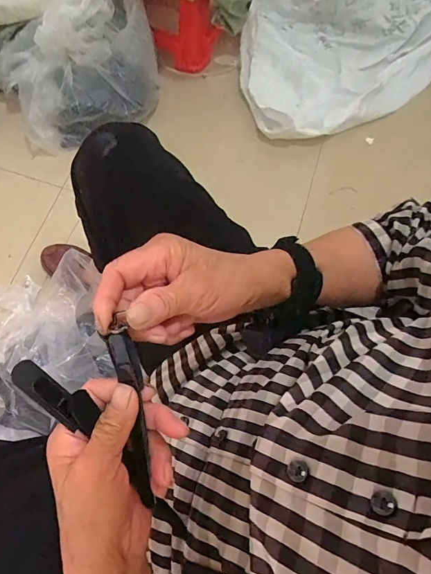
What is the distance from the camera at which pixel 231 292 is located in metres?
0.275

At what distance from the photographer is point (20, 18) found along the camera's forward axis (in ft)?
3.163

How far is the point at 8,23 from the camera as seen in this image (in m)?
0.976

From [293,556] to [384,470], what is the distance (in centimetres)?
6.3

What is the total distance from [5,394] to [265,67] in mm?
1110

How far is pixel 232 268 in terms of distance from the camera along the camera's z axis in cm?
28.1

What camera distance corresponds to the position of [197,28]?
1074mm

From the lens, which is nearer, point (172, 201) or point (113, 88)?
point (172, 201)

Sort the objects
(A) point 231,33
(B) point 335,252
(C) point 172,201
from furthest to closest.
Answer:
(A) point 231,33
(C) point 172,201
(B) point 335,252

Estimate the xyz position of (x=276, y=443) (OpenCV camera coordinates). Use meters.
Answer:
(0.034, 0.092, 0.225)

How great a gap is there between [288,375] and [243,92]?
41.53 inches

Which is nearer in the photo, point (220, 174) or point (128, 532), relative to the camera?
point (128, 532)

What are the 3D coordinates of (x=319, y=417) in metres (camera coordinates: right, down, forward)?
(0.059, 0.079, 0.235)

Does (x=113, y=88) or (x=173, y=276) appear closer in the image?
(x=173, y=276)

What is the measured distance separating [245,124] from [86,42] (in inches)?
18.70

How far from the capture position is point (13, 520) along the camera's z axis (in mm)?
333

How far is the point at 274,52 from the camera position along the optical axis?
3.968ft

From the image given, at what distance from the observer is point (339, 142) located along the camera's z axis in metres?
1.149

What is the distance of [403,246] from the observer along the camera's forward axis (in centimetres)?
36.4

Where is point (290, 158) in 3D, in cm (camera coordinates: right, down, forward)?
(20.0, -35.8, 115.5)

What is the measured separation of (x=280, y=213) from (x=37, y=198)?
0.694 m

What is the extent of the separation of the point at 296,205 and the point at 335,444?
3.370ft

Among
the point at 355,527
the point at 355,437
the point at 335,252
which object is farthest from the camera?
the point at 335,252
